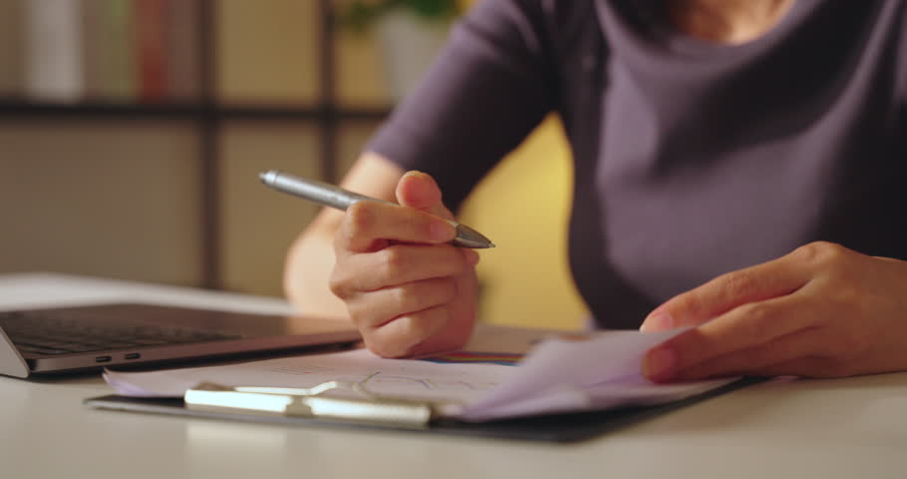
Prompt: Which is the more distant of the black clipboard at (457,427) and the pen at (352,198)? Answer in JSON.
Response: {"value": "pen"}

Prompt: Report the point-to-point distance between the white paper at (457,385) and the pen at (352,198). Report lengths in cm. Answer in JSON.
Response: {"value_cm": 17.8}

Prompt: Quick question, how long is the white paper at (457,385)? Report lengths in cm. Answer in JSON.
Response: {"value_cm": 29.3}

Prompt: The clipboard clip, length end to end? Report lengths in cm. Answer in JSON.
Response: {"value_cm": 11.3}

